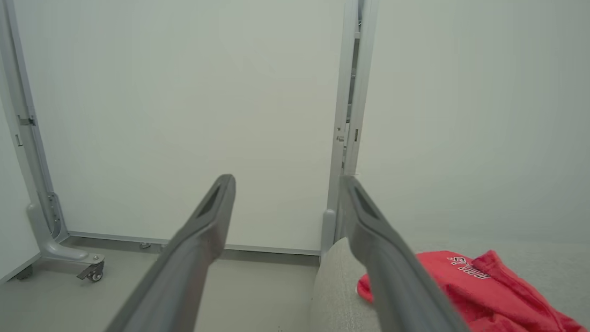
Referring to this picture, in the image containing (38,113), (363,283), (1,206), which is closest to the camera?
(363,283)

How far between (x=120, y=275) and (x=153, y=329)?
3.294 ft

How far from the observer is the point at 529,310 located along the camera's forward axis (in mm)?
257

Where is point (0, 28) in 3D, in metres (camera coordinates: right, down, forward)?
(-0.800, -0.376, 0.609)

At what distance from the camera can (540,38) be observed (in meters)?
0.687

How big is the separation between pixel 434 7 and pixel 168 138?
820 mm

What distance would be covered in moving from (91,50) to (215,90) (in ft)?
1.256

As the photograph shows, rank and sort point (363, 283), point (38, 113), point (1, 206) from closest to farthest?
1. point (363, 283)
2. point (1, 206)
3. point (38, 113)

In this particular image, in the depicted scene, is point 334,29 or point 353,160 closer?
point 334,29

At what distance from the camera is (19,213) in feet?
2.274

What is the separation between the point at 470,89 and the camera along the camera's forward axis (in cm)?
73.0

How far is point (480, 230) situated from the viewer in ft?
2.783

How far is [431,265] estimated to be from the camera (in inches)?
13.19

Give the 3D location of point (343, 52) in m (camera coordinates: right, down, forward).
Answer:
(0.129, -0.307, 0.711)

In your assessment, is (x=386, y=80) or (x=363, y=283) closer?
(x=363, y=283)

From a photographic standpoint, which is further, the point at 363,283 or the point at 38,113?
the point at 38,113

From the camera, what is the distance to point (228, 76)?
0.729 m

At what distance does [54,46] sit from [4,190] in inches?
17.23

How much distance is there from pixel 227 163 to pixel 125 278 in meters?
0.512

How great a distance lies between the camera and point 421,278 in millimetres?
67

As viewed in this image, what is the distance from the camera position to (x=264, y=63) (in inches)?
28.27

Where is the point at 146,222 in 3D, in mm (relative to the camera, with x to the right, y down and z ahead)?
(-518, 198, 882)

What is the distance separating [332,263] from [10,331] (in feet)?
2.845
